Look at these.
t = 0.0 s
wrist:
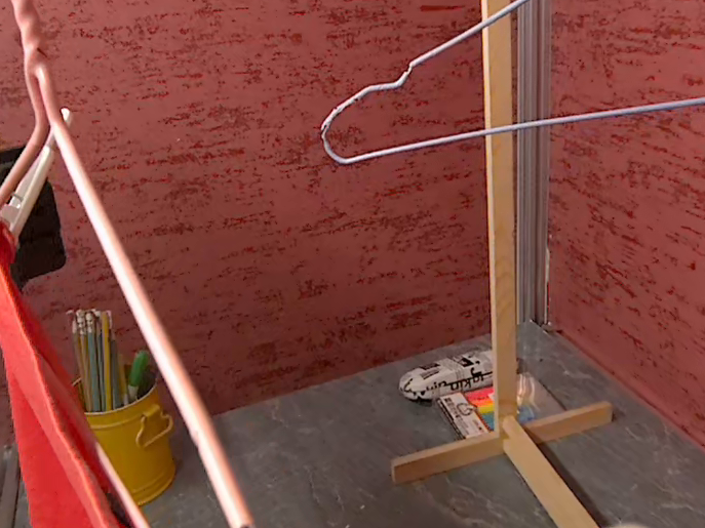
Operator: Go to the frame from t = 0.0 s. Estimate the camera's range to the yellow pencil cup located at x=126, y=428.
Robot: 29.0 inches
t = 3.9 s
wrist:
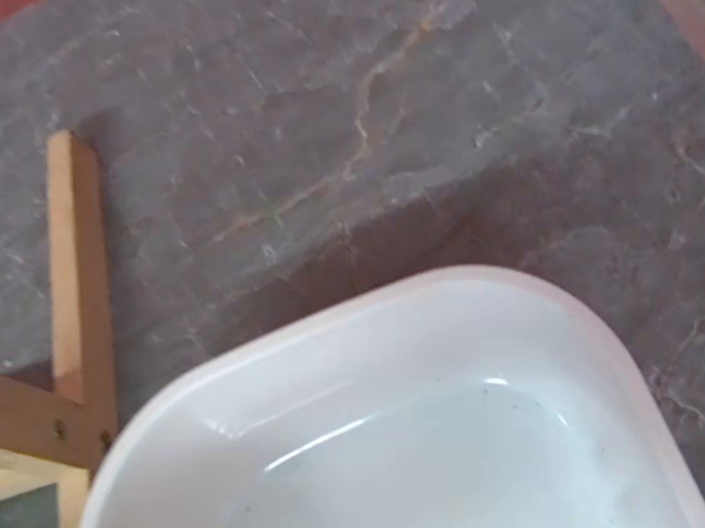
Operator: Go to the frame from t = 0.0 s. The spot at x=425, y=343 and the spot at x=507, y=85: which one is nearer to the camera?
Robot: the spot at x=507, y=85
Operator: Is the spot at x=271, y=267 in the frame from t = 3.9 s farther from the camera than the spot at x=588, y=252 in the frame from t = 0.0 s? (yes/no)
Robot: no
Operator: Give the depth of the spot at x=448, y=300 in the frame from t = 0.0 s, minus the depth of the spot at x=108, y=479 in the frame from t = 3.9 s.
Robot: 32.5 inches
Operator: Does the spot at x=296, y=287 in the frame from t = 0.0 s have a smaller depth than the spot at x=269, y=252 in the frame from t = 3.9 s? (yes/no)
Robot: no
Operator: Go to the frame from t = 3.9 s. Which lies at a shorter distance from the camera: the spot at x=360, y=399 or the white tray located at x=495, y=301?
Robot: the white tray located at x=495, y=301
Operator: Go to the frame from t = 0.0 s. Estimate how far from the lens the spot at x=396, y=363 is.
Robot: 38.3 inches
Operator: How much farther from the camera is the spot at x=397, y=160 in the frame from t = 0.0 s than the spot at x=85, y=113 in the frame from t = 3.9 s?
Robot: 22.6 inches
